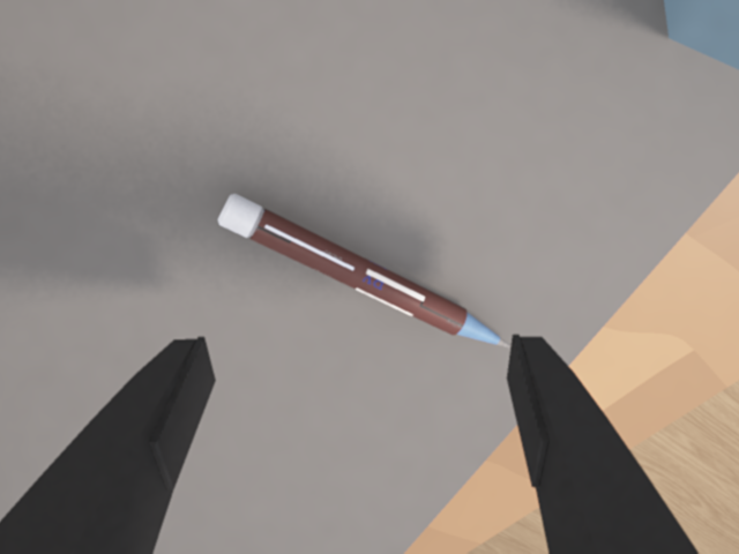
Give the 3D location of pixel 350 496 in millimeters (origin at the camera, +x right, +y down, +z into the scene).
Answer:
(-8, 89, 228)

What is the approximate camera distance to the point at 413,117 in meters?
0.142

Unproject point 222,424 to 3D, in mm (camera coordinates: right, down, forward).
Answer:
(-53, 53, 205)

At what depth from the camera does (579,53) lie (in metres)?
0.133

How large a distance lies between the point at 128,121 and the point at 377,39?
0.065 meters

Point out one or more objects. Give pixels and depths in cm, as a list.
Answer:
- pen (351,269): 15.7 cm

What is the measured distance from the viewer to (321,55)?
0.441 ft

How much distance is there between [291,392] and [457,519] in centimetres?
10.2

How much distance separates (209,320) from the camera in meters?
0.179

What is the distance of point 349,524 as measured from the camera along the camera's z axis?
0.239 m

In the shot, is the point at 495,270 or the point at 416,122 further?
the point at 495,270

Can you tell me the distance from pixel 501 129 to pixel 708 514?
1778 millimetres

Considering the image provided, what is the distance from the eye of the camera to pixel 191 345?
13.3 cm

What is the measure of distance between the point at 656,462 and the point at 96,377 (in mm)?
1510

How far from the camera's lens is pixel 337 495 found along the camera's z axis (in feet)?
0.747

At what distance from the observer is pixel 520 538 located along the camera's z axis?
1.567m
